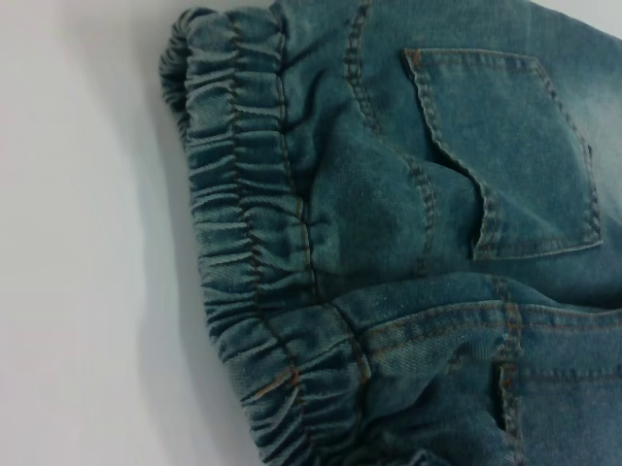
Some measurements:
The spot at [62, 118] from the spot at [253, 222], distance? Measure in cm. Digits only. 7.1
What's the z-distance of the spot at [253, 222] from the camera? Measure in cm. Digits only. 20.6
Looking at this photo, what's the depth of the spot at [334, 224]? Measure in cm. Digits only. 21.8
Estimate the camera's range to the spot at [459, 254]. Measure in cm. Digits only. 25.8
Along the viewing direction, how far away is the spot at [62, 118]? Measure in cm. Digits only. 19.5
Can you tell how far the spot at [261, 181] is from the camera? Measure in cm. Digits only. 21.1
